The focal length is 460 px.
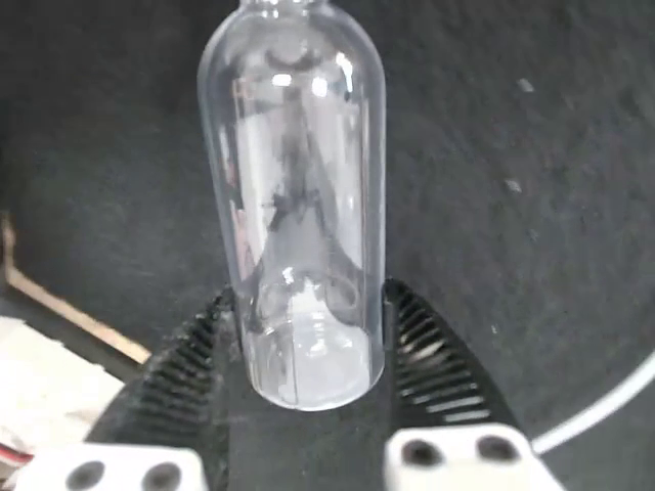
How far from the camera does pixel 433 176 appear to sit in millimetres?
140

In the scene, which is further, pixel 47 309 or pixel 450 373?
pixel 47 309

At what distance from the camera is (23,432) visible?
0.173 m

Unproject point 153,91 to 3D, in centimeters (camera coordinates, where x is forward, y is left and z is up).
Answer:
(12.6, 4.6, 4.0)

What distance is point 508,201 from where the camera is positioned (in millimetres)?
145

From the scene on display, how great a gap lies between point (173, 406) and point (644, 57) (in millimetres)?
150

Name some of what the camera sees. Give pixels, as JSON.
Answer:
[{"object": "bottle", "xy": [298, 153]}]

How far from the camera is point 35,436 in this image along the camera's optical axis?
17.4 centimetres

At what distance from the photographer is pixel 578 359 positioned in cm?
17.3

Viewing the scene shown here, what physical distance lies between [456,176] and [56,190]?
11.9 centimetres

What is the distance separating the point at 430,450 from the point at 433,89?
0.307ft

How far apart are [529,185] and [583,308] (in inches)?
2.10

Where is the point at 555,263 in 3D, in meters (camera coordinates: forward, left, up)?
(0.155, -0.078, -0.008)

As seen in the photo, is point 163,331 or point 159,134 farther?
point 163,331

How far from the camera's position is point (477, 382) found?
0.093m

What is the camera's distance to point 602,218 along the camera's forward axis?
149 millimetres

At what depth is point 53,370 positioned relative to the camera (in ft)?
0.534

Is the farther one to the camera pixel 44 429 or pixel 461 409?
pixel 44 429
